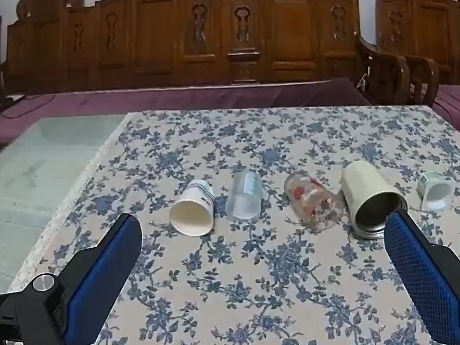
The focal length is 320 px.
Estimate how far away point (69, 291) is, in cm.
6.2
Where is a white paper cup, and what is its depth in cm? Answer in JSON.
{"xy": [192, 208], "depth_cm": 47.7}
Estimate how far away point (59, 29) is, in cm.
151.8
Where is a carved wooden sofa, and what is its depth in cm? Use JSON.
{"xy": [181, 43], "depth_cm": 156.5}
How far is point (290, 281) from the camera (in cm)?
40.6
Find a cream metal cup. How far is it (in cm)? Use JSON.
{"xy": [371, 200], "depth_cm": 48.9}
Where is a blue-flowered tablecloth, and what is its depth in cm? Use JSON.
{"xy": [264, 293], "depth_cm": 38.6}
